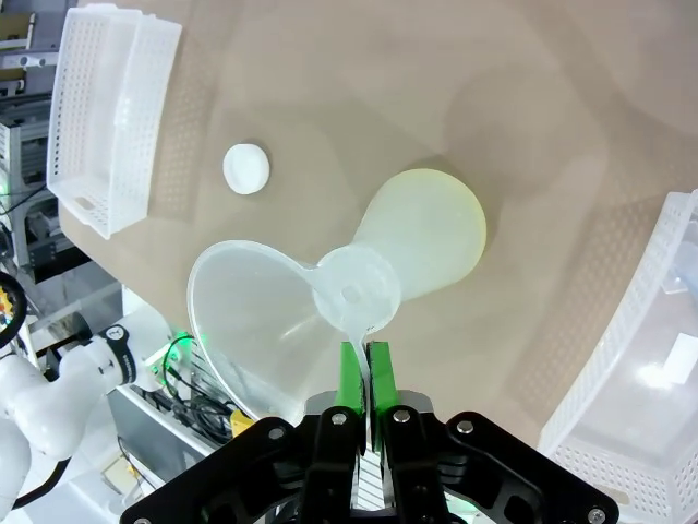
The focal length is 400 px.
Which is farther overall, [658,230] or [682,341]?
[682,341]

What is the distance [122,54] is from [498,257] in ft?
1.820

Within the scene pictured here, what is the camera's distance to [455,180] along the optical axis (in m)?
0.318

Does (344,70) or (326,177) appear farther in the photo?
(326,177)

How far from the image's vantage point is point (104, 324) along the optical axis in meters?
2.369

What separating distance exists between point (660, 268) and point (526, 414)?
0.692 ft

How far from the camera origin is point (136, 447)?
3.240ft

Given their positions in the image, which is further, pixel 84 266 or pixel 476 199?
pixel 84 266

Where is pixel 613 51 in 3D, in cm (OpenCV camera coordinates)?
(21.0, -17.2, 23.2)

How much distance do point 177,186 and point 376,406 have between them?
1.442 feet

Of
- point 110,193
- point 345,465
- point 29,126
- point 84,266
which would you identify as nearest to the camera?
point 345,465

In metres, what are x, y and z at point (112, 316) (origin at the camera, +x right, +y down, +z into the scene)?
(-1.568, 0.321, 2.278)

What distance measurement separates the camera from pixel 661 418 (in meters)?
0.293

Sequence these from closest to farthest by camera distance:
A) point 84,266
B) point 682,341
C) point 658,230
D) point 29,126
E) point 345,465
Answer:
1. point 345,465
2. point 658,230
3. point 682,341
4. point 29,126
5. point 84,266

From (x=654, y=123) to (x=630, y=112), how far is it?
23 mm

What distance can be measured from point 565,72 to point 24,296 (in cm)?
68.2

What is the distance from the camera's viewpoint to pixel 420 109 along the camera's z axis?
316 mm

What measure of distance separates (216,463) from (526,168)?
303mm

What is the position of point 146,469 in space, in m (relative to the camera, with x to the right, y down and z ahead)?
(-0.648, 0.644, 1.027)

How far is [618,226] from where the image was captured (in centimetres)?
27.5

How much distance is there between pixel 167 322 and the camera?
0.761 metres

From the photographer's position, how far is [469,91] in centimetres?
29.4

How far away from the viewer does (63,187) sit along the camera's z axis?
19.73 inches
